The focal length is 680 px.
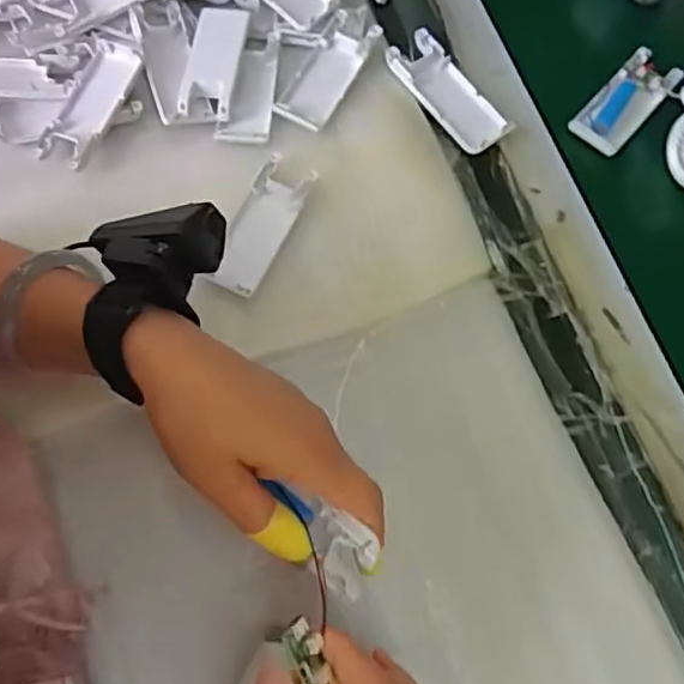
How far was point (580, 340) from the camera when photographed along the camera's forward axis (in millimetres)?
471

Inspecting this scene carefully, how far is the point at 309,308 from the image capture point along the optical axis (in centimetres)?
44.2

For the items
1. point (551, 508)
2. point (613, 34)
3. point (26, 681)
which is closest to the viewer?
point (26, 681)

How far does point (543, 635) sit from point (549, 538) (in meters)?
0.054

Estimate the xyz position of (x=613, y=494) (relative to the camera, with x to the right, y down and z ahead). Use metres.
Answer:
(0.161, 0.091, 0.436)

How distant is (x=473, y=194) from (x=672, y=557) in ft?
0.860

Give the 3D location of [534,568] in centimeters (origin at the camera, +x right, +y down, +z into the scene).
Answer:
(11.3, 13.4, 42.8)

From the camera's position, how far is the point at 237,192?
17.98 inches

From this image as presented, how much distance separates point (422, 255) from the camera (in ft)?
1.527

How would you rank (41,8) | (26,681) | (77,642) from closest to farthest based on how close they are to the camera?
(26,681) → (77,642) → (41,8)

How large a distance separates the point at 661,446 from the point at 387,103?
295mm

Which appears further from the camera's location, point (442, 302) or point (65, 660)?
point (442, 302)

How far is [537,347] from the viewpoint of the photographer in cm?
46.6

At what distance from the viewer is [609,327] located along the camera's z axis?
0.478 meters

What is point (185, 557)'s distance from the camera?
387 millimetres

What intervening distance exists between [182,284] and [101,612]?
189 mm

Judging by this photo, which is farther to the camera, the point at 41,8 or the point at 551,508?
the point at 41,8

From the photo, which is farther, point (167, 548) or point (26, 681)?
point (167, 548)

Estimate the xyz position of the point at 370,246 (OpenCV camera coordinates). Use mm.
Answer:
(18, -64, 458)

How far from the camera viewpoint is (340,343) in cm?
44.3

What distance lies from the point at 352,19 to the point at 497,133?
14.3cm

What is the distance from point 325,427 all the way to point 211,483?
0.193ft

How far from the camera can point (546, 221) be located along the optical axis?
0.500m
